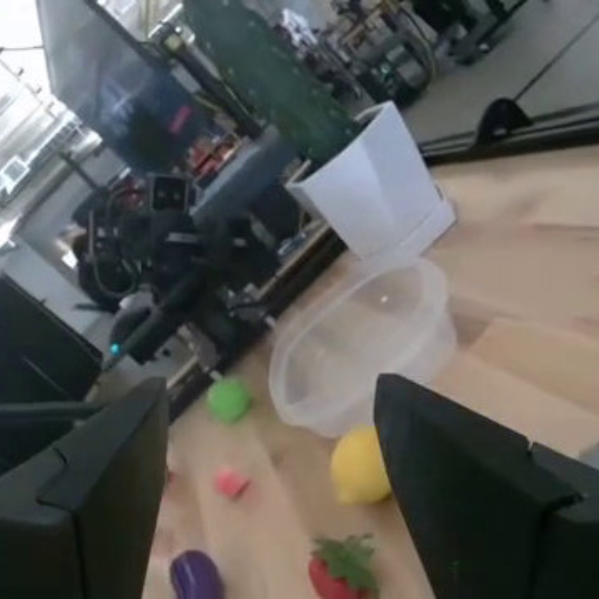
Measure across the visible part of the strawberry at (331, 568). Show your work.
Actual size: about 3.4 cm
Opposite edges: (308, 570), (368, 566)
Size in pixels = sqrt((368 - 308)^2 + (570 - 566)^2) = 60 px
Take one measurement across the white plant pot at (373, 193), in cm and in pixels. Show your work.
Actual size: about 13.8 cm
Opposite edges: (343, 150), (428, 246)
Size in pixels = sqrt((428 - 343)^2 + (246 - 150)^2) = 128 px
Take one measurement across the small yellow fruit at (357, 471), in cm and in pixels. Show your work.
Actual size: about 4.4 cm
Opposite edges: (348, 432), (365, 500)
Size in pixels = sqrt((365 - 348)^2 + (500 - 432)^2) = 70 px
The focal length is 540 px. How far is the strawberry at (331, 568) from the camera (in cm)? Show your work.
Depth = focal length * actual size / size in pixels = 540 * 3.4 / 60 = 30.6 cm
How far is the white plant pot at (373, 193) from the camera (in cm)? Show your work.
Depth = focal length * actual size / size in pixels = 540 * 13.8 / 128 = 58.2 cm
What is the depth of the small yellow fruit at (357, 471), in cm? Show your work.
Depth = focal length * actual size / size in pixels = 540 * 4.4 / 70 = 33.9 cm
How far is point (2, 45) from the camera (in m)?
4.17
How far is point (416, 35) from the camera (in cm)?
483.7
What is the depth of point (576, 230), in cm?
40.4
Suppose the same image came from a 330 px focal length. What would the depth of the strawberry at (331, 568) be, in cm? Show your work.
Depth = focal length * actual size / size in pixels = 330 * 3.4 / 60 = 18.7 cm
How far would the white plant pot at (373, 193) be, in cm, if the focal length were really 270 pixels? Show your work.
Depth = focal length * actual size / size in pixels = 270 * 13.8 / 128 = 29.1 cm
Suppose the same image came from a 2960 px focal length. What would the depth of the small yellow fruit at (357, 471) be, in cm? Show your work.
Depth = focal length * actual size / size in pixels = 2960 * 4.4 / 70 = 186.1 cm
